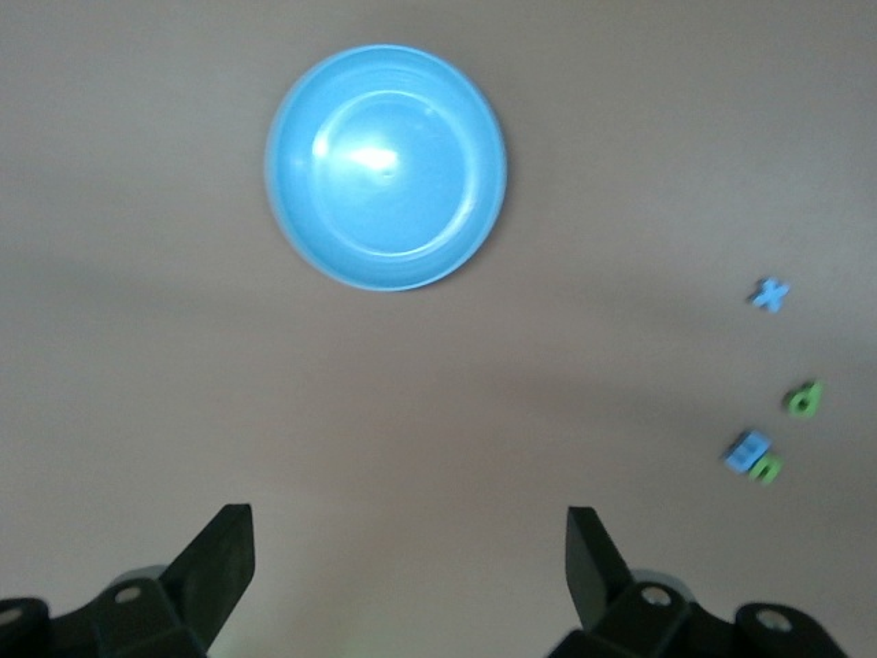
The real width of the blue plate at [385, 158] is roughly 0.201 metres.
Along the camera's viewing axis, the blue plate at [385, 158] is 0.460 metres out.
